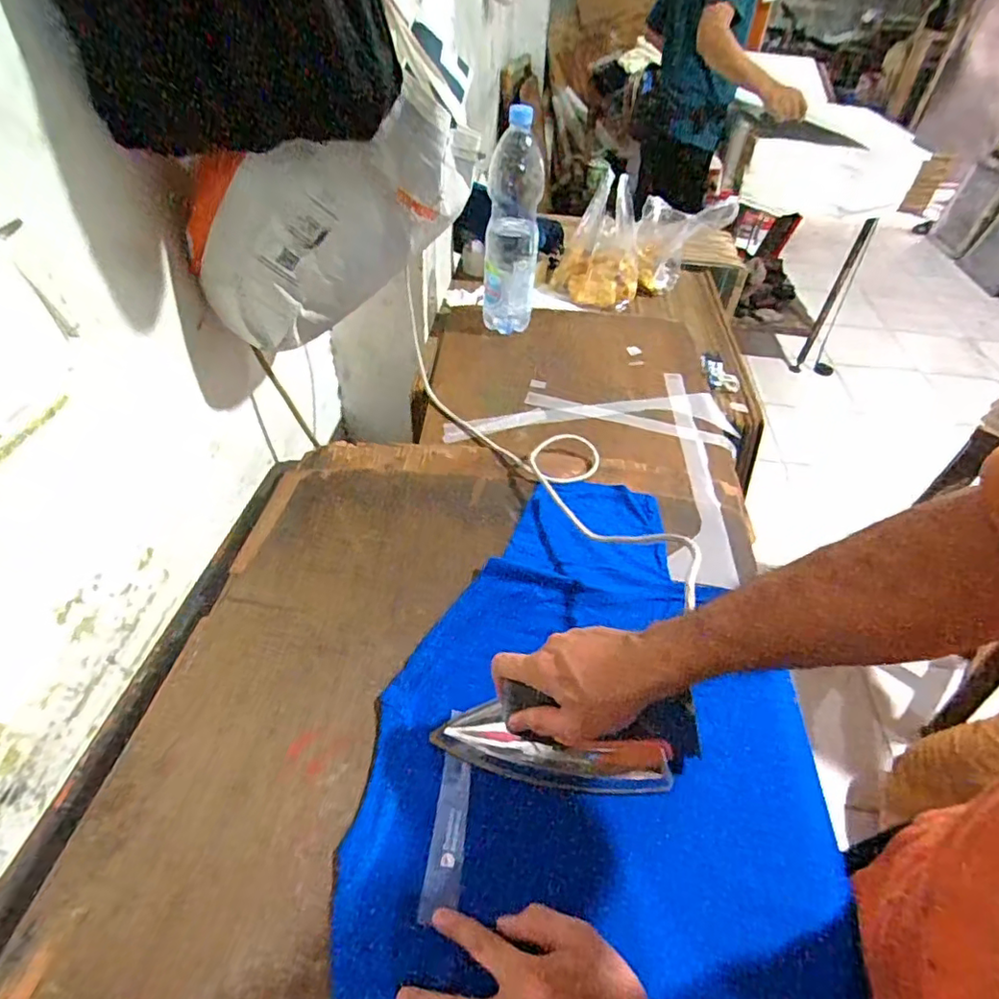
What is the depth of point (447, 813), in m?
0.493
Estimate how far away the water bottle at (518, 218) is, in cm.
98.0
